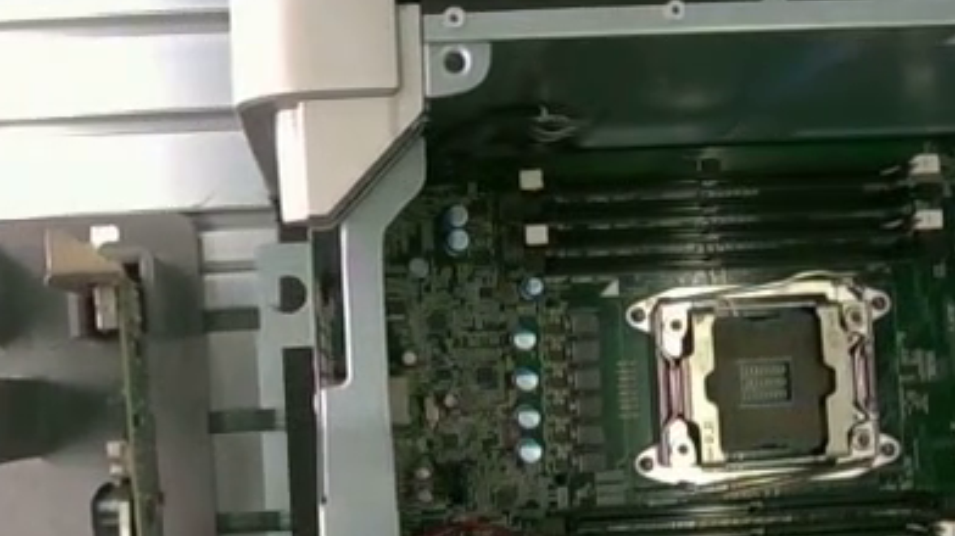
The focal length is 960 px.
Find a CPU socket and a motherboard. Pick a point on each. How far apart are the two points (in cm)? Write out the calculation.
CPU socket: at (766, 369), depth ≈ 36.2 cm
Motherboard: at (717, 393), depth ≈ 35.9 cm
Gap across the image ≈ 2.2 cm
Depth gap = 36.2 − 35.9 = 0.3 cm
Distance = √(gap across the image² + depth gap²) = √(2.2² + 0.3²) = 2.2 cm
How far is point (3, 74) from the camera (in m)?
0.381
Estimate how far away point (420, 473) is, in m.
0.350
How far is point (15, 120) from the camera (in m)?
0.380
